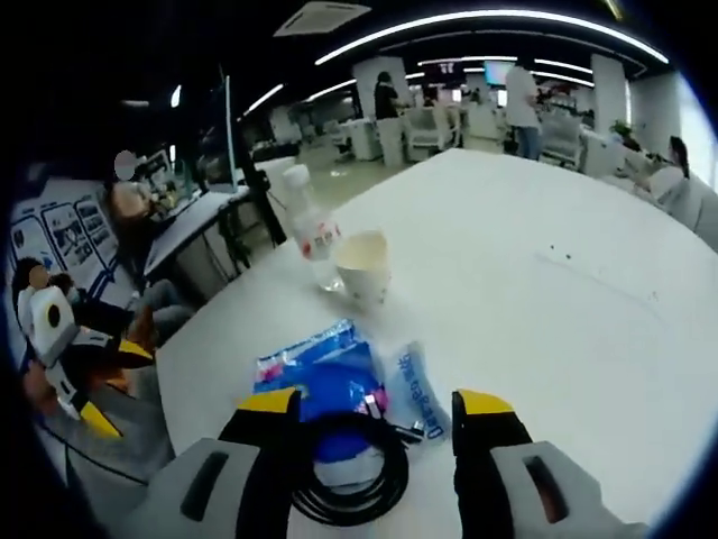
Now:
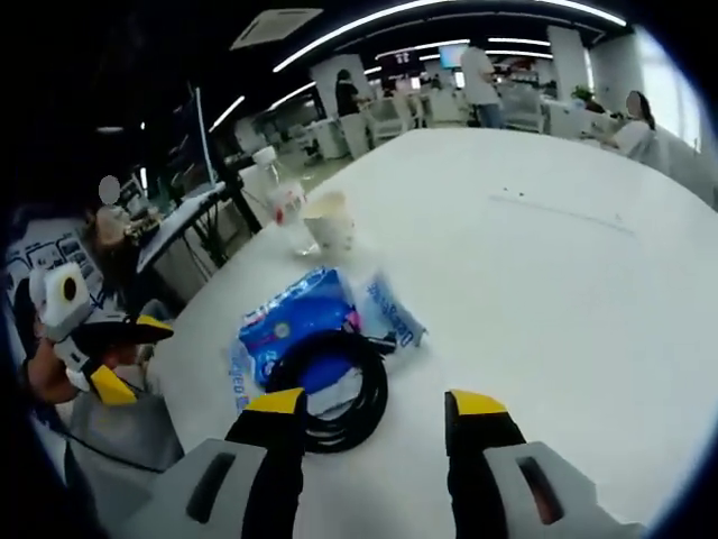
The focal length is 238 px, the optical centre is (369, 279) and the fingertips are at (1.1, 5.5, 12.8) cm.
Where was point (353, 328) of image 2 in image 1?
[380, 411]
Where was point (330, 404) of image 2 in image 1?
[345, 481]
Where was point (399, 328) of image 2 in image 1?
[429, 420]
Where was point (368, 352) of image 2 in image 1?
[392, 439]
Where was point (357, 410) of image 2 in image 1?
[373, 492]
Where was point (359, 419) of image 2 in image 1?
[374, 500]
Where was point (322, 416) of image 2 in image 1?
[335, 489]
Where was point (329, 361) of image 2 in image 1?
[347, 436]
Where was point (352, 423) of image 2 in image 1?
[367, 503]
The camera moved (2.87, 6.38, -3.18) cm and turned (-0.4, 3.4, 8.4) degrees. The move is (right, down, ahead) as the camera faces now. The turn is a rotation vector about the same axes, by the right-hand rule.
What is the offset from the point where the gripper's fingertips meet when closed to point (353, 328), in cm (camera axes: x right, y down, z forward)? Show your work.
Same point in image 1: (380, 411)
Lens distortion: too large to triangulate
Estimated depth: about 22.0 cm
Right of the camera = (x - centre x) * depth / focal length = (353 - 369) * 22.0 / 238 = -1.5 cm
Down from the camera = (y - centre y) * depth / focal length = (328 - 279) * 22.0 / 238 = 4.5 cm
Offset = (right, down, depth) - fingertips = (-1.5, 4.5, 22.0) - (1.1, 5.5, 12.8) = (-2.6, -1.0, 9.2) cm
Between the fingers? no
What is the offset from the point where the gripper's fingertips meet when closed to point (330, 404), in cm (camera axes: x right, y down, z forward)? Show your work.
Same point in image 1: (345, 481)
Lens distortion: too large to triangulate
Estimated depth: about 18.2 cm
Right of the camera: about -3.3 cm
Down from the camera: about 10.7 cm
Offset = (right, down, depth) - fingertips = (-3.3, 10.7, 18.2) - (1.1, 5.5, 12.8) = (-4.4, 5.2, 5.4) cm
Between the fingers? no
